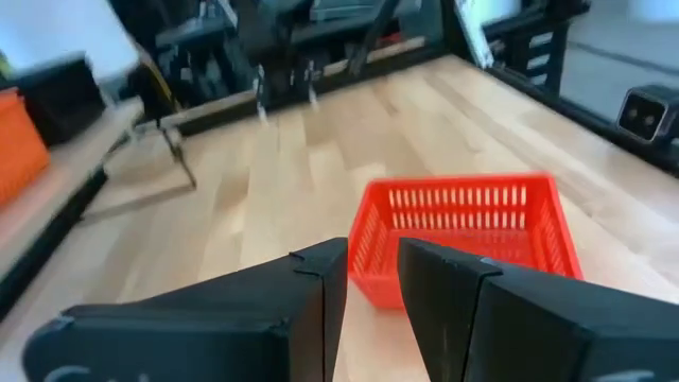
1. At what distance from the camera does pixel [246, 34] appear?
about 0.626 metres
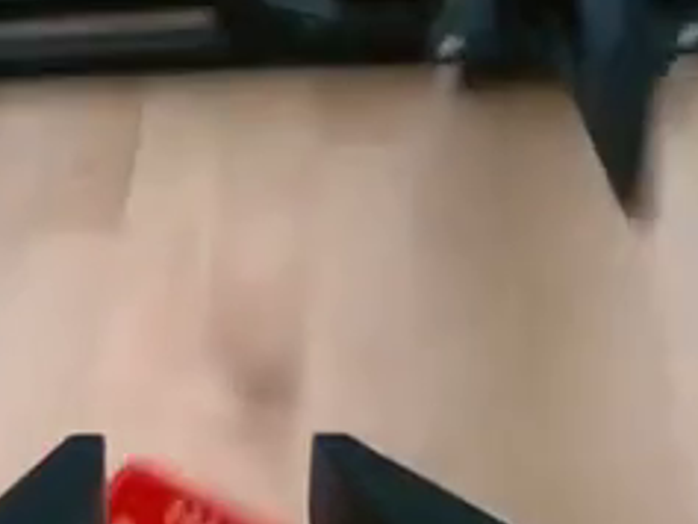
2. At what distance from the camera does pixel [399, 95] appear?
about 0.520 metres
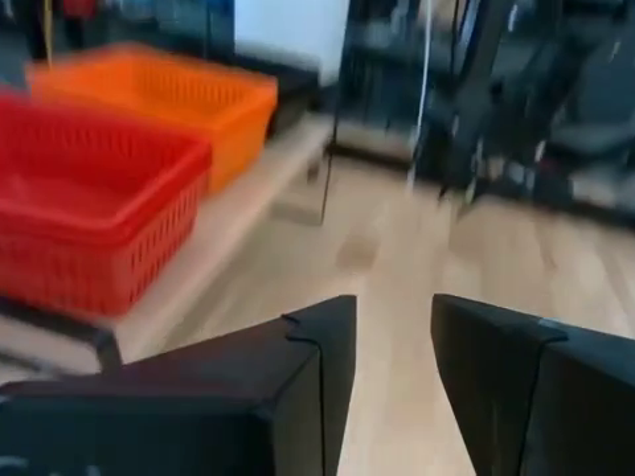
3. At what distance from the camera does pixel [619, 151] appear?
about 0.664 metres
